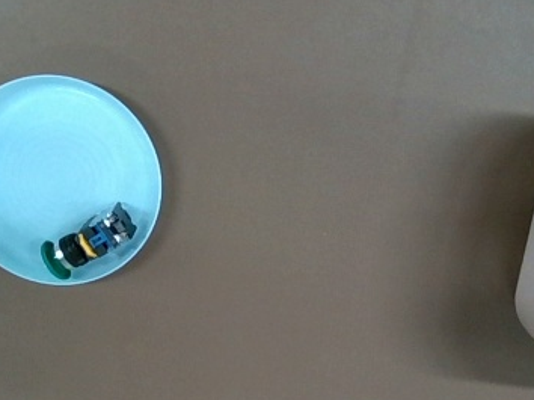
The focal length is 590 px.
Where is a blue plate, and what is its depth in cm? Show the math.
Pixel: (50, 150)
Edges: (55, 76), (55, 284)
Span in pixels = 284 - 76 = 208 px
True span ≈ 18.3 cm
Depth = focal length * true span / span in pixels = 590 * 18.3 / 208 = 51.9 cm
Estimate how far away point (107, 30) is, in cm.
49.2
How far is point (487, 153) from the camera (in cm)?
51.5
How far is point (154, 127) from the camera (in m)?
0.511
